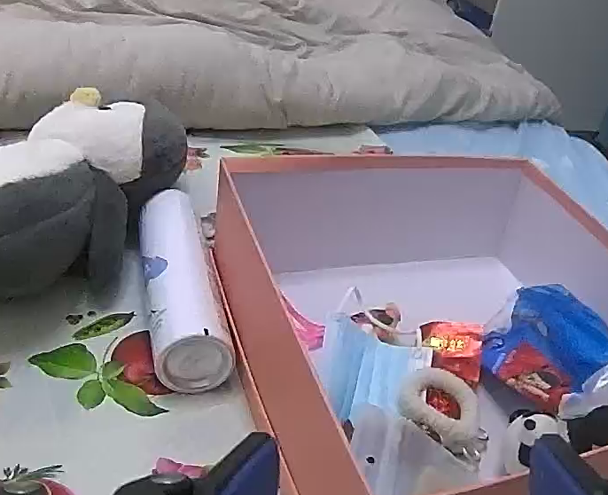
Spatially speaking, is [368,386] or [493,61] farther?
[493,61]

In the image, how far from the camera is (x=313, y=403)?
33.9 cm

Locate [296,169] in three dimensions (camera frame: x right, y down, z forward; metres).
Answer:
(-0.007, -0.065, 0.552)

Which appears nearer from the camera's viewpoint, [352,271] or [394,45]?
[352,271]

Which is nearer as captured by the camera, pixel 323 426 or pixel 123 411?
pixel 323 426

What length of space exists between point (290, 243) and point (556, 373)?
25.5 centimetres

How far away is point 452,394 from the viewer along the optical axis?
18.24 inches

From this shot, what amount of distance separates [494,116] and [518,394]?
1.944ft

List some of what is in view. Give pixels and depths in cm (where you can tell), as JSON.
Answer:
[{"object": "white fuzzy hair tie", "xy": [441, 400]}, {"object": "small panda plush", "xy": [572, 429]}, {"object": "penguin plush", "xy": [27, 208], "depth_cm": 44.7}]

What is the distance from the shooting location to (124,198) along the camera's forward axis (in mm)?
558

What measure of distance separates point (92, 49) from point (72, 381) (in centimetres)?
43.3

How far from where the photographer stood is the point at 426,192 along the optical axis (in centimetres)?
60.8

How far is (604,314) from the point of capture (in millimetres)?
527

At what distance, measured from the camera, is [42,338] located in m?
0.492

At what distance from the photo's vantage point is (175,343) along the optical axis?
44.6 cm

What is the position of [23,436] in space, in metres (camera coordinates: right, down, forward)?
(-0.197, 0.124, 0.415)

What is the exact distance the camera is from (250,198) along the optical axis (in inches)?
21.66

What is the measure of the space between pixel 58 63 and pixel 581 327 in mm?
614
